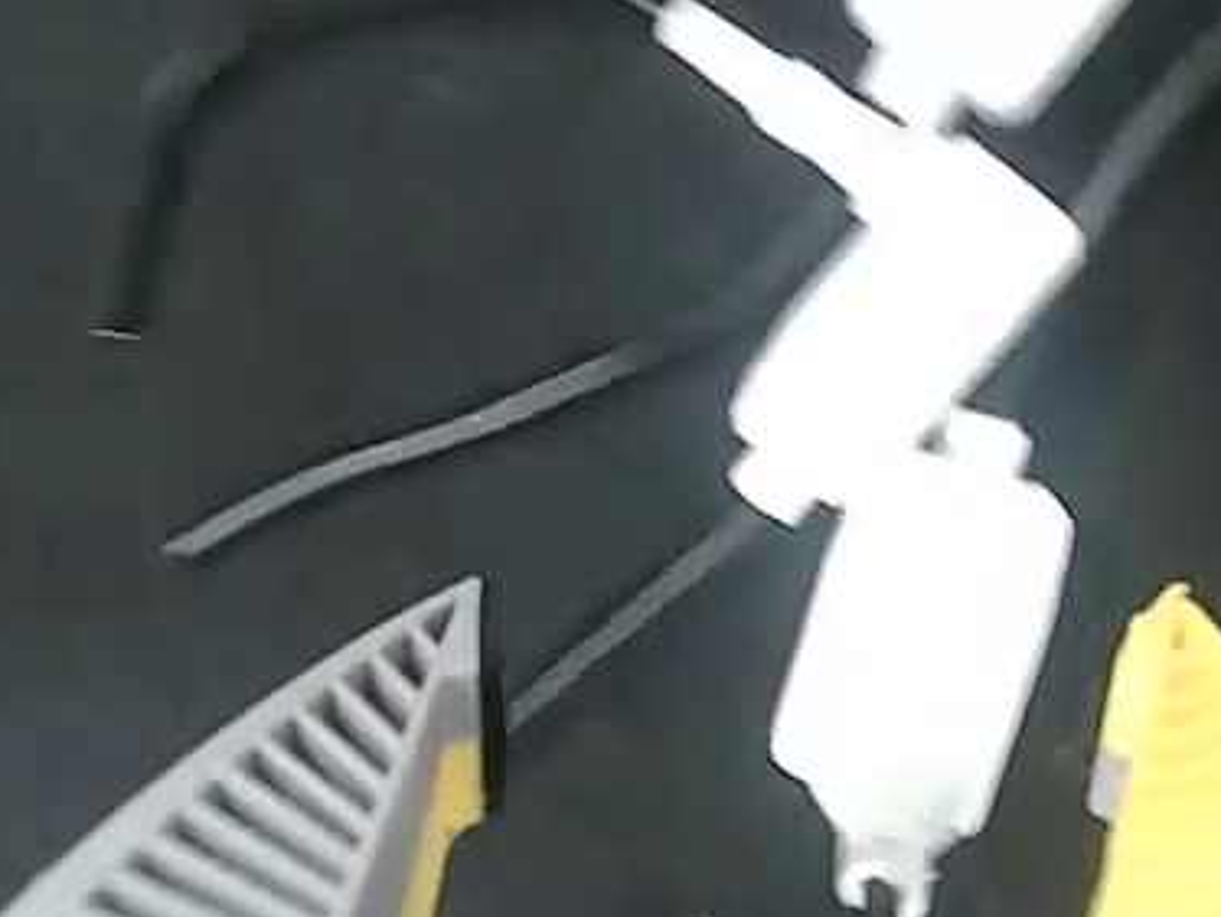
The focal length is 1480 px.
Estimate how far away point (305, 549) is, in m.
0.23
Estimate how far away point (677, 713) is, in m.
0.23
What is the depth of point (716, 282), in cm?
22.0
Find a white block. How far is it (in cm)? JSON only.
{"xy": [925, 647], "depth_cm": 19.8}
